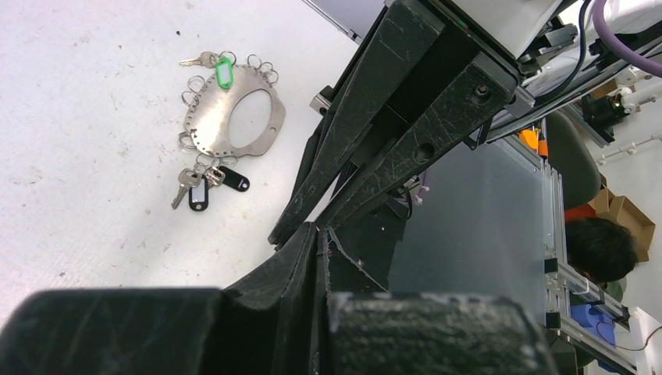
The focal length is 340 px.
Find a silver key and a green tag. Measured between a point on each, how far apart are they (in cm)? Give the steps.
Silver key: pixel (189, 179), depth ≈ 40.3 cm
Green tag: pixel (224, 66), depth ≈ 47.5 cm
Difference across the image ≈ 16.4 cm
Depth difference = 47.5 - 40.3 = 7.2 cm
Distance = sqrt(difference across the image^2 + depth difference^2) = sqrt(16.4^2 + 7.2^2) = 17.9 cm
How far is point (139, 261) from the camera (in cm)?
35.0
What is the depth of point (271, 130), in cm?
48.9
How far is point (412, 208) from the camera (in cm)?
57.6
